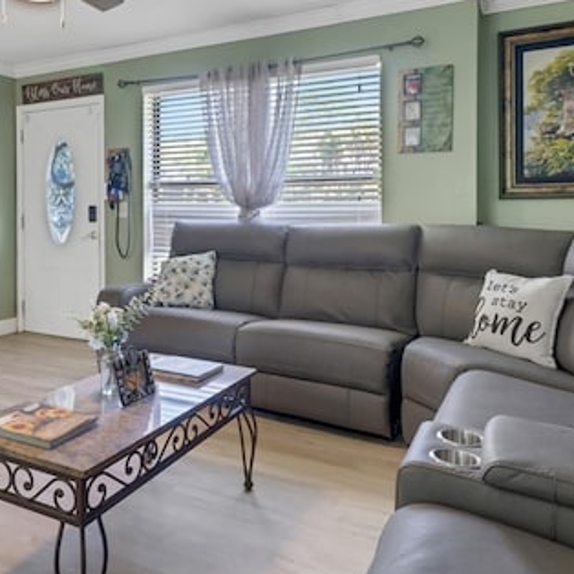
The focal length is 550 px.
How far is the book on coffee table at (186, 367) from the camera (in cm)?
227.6
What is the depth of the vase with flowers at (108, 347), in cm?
198.7
